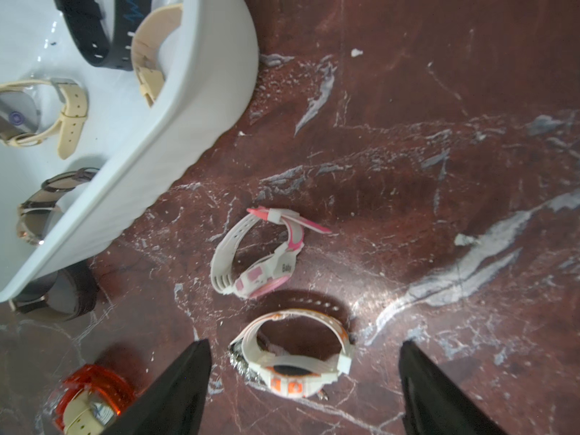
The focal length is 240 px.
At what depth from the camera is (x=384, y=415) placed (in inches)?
5.86

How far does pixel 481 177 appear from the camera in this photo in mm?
109

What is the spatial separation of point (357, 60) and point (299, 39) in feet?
0.11

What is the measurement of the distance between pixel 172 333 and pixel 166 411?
152mm

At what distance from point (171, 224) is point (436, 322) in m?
0.18

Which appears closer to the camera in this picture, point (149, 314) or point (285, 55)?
point (285, 55)

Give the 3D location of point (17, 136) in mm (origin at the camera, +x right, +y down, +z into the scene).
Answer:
(-211, -59, 198)

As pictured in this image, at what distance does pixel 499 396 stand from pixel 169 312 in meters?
0.22

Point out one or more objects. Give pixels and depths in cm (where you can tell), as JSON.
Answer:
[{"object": "white-and-pink watch", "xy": [256, 256]}, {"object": "white-and-orange watch", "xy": [293, 361], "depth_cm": 14.6}]

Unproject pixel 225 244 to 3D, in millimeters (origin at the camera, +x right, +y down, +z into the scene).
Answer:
(-40, 15, 155)

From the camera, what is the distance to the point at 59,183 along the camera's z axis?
185 mm

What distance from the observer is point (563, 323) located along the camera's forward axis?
0.11m

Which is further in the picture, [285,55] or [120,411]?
[120,411]

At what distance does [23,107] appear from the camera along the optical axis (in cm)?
20.2

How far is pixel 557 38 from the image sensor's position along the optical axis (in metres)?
0.09

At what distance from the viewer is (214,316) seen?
185 millimetres

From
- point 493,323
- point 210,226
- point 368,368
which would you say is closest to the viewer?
point 493,323

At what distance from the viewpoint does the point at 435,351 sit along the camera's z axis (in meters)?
0.13
